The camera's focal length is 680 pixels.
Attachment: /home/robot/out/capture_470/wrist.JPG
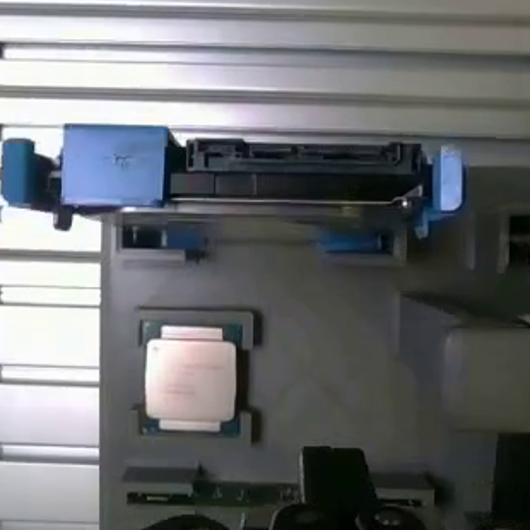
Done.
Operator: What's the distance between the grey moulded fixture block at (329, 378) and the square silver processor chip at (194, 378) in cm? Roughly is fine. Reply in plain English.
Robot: Straight line: 6 cm.
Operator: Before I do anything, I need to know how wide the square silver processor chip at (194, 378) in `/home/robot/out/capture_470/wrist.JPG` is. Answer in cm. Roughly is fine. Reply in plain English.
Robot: Roughly 4 cm.
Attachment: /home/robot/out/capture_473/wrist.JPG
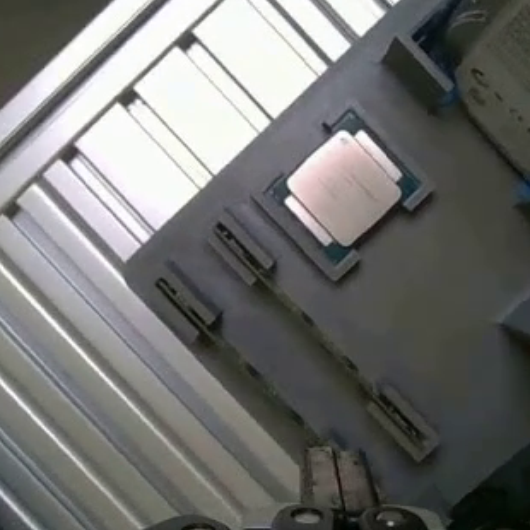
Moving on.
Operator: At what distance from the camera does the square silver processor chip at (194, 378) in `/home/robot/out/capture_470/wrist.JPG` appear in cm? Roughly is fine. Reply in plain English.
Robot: Roughly 31 cm.
